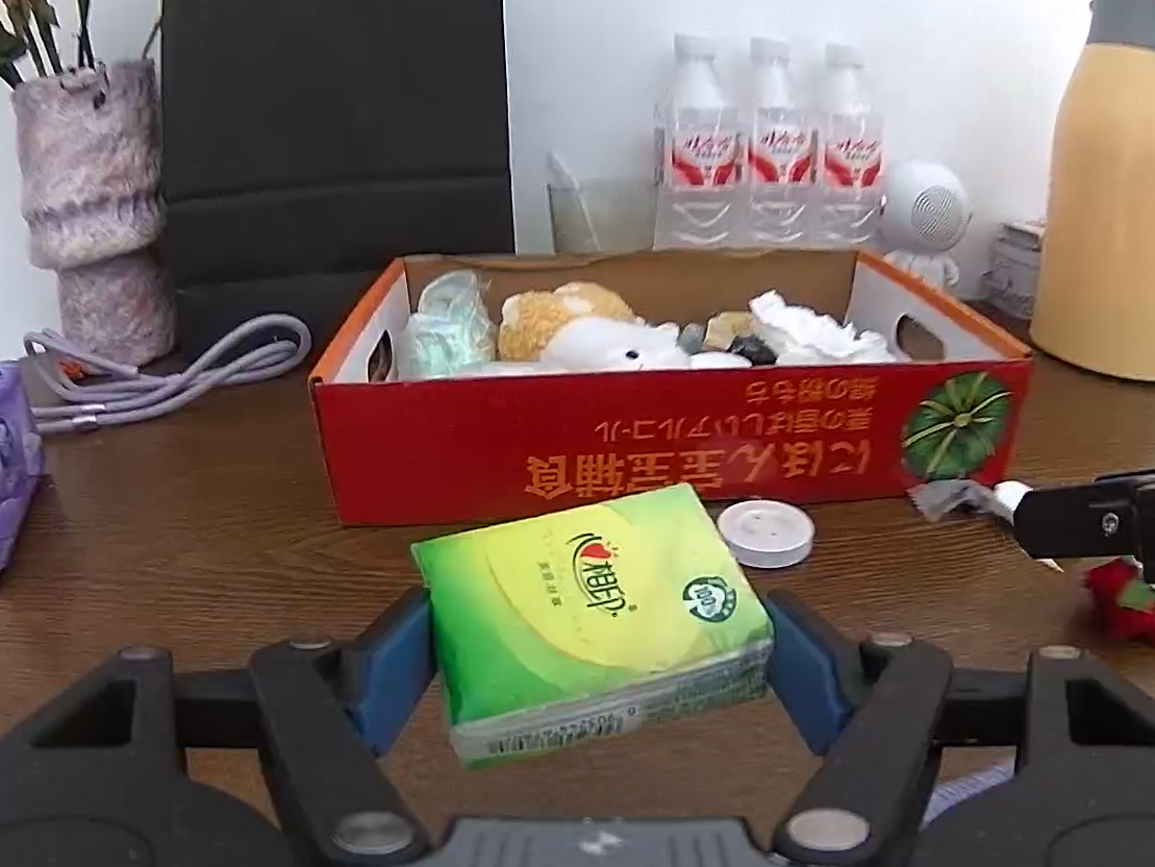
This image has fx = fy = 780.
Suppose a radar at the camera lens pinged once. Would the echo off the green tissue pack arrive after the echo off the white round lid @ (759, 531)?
No.
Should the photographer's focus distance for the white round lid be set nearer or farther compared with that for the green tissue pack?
Farther.
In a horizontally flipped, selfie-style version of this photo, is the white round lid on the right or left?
Left.
